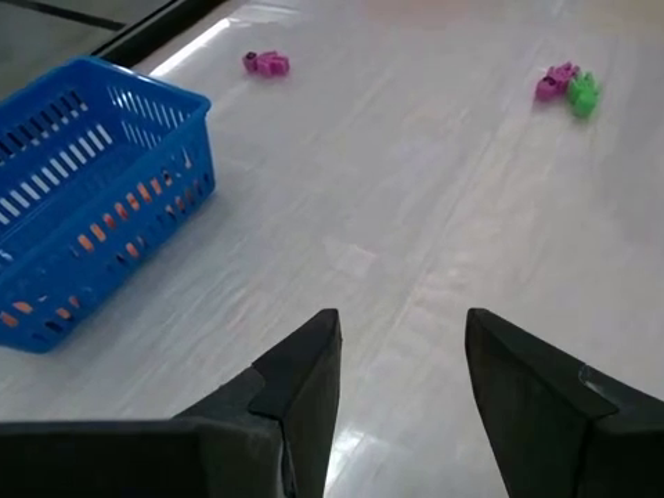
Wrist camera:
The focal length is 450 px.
[request] How far to the side of the end effector does the blue basket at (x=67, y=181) lie?
[reply] 0.181 meters left
[request] How much more must the gripper move forward for its fingers to be level with the blue basket?
[reply] 0.158 meters
[request] wrist view, how much up or down to line the jaws with the blue basket?
[reply] 0.007 meters up
